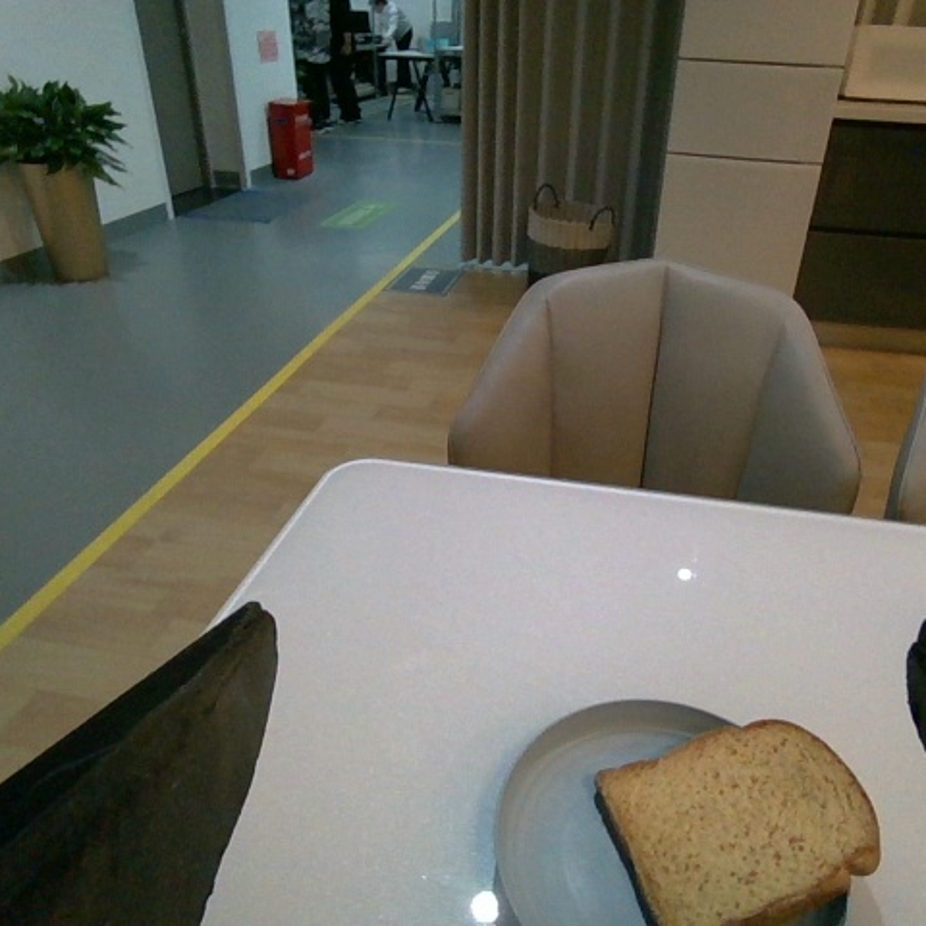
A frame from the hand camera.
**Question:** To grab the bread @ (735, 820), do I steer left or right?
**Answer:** right

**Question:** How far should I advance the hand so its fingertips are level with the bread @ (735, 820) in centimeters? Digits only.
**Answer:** 20.4

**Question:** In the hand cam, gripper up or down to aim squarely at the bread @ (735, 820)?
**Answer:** down

